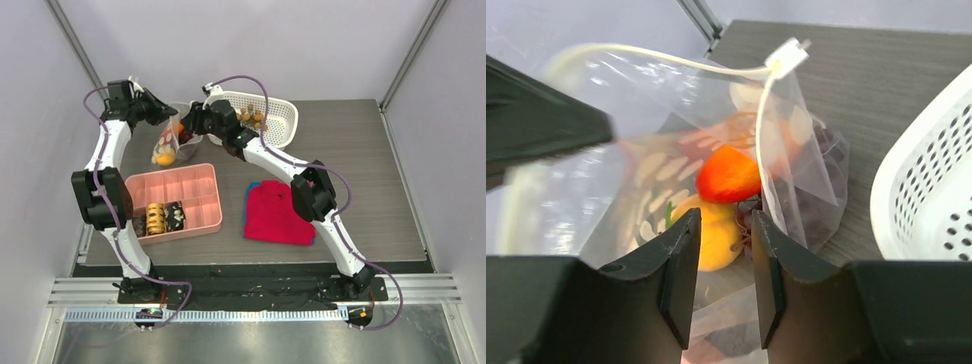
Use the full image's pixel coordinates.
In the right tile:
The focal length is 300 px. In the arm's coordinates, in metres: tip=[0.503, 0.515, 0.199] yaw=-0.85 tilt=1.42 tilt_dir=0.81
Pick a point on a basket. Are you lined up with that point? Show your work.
Basket: at (930, 190)
Where the gripper would land if lowered straight down: (817, 278)
Error right in the image ~ 0.107 m
Error up in the image ~ 0.055 m
Image right, in the arm's axes = (cos(yaw), sin(yaw)) = (cos(-0.85), sin(-0.85)) = (0.660, -0.751)
Image up, in the arm's axes = (-sin(yaw), cos(yaw)) = (0.751, 0.660)
Move = error right * image right + error up * image up = 0.107 * (0.660, -0.751) + 0.055 * (0.751, 0.660) = (0.112, -0.044) m
Target = tip + move = (0.503, 0.515) + (0.112, -0.044) = (0.615, 0.471) m
Distance to move = sqrt(0.112**2 + (-0.044)**2) = 0.120 m
Lined up (within 0.02 m)? 0.120 >= 0.02, so no
